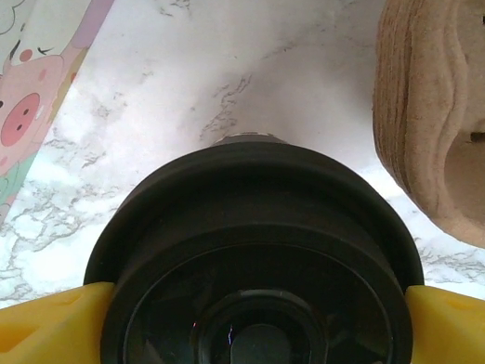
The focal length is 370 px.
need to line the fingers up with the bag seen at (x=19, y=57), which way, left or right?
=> left
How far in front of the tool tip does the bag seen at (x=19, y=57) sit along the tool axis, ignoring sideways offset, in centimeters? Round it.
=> 7
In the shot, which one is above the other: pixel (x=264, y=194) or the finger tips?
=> pixel (x=264, y=194)
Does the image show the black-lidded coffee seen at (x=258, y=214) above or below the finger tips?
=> above
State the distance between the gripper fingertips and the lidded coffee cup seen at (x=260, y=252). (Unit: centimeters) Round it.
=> 2
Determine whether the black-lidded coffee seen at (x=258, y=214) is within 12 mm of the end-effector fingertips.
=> no
